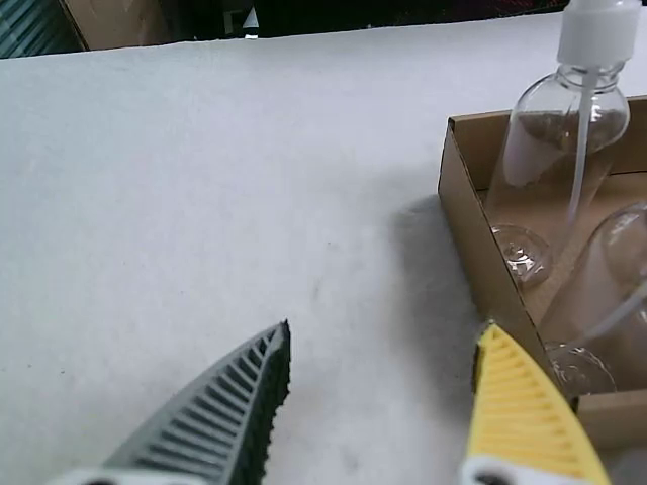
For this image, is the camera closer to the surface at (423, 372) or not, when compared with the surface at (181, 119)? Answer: yes
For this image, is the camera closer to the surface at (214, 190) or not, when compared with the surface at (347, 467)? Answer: no
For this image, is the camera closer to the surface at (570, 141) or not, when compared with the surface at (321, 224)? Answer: yes
